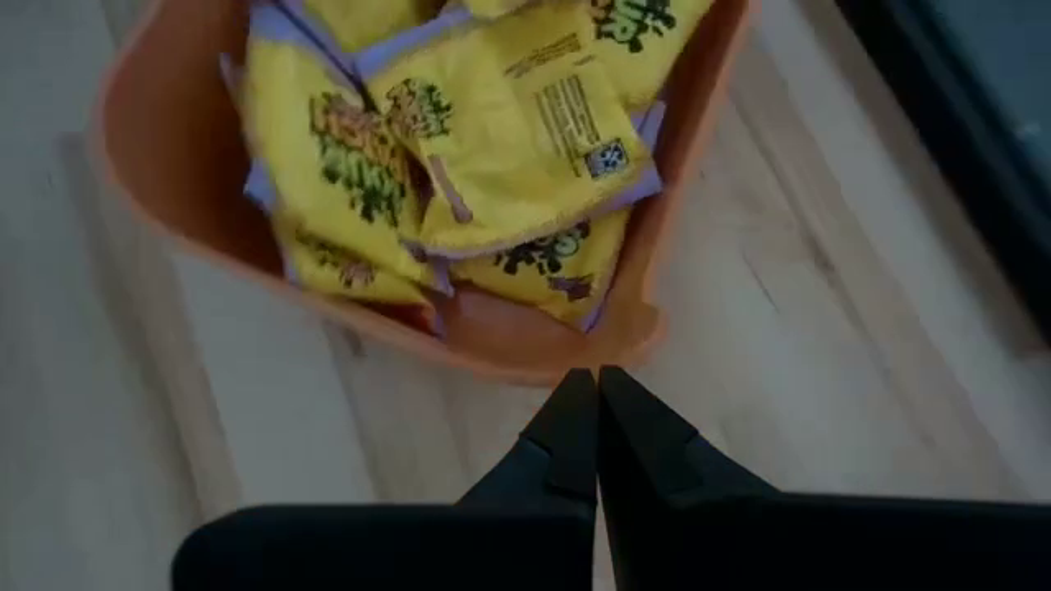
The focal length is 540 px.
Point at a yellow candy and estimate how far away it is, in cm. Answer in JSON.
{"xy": [498, 100], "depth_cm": 16.6}
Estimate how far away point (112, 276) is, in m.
0.196
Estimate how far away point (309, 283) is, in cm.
14.6
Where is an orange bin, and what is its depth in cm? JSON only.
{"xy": [169, 128], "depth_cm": 14.1}
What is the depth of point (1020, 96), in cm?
21.1
